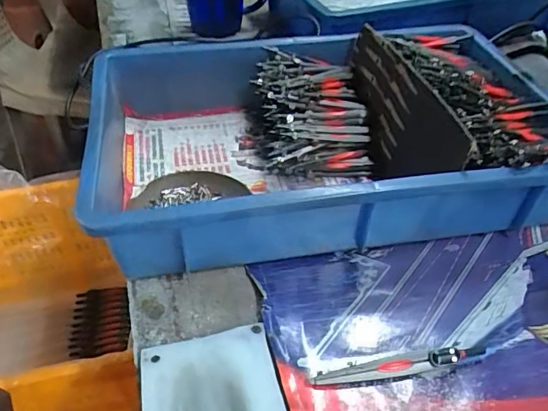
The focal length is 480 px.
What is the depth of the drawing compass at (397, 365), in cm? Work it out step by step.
Edge pixels: (311, 384), (486, 349)
Physical size ≈ 12.9 cm
Size in pixels = √((486 - 311)² + (384 - 349)²) = 178 px
Distance = focal length · physical size / size in pixels = 480 · 12.9 / 178 = 34.8 cm
